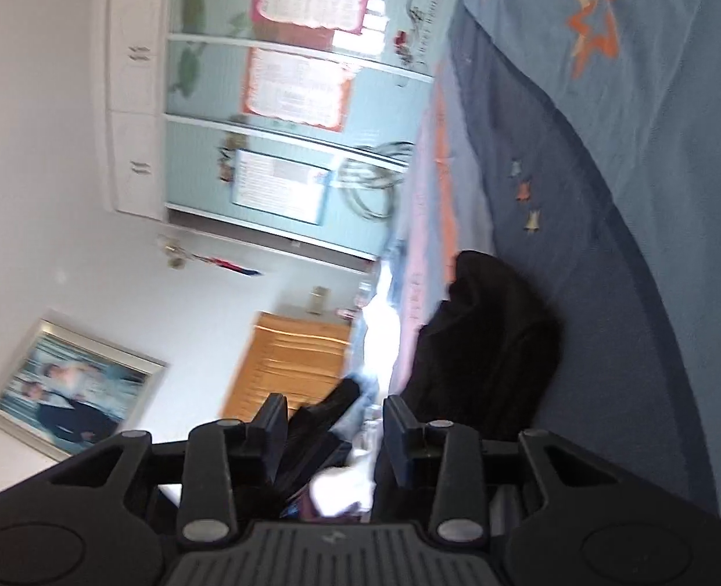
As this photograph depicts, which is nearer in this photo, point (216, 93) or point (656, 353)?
point (656, 353)

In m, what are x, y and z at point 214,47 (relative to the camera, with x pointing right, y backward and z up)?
(-0.831, -2.143, 1.444)

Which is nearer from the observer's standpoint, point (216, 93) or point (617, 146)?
point (617, 146)

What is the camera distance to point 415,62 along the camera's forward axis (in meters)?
2.098

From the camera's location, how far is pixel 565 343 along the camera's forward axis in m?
0.230

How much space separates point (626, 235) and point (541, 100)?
0.217 metres

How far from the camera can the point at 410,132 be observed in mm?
2397

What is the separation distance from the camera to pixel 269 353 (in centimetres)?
215.6

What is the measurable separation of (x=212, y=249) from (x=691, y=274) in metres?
2.966

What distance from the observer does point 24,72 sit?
1.607 meters

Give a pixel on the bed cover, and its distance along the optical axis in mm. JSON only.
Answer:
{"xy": [626, 156], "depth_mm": 198}

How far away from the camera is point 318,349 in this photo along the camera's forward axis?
2201 mm

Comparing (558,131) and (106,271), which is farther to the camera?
(106,271)

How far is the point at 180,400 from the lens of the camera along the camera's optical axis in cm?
200.9

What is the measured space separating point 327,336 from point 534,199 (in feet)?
6.510

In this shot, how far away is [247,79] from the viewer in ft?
7.460

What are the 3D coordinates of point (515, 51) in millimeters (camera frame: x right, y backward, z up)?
(192, -446, 293)

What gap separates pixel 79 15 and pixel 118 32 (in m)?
0.301
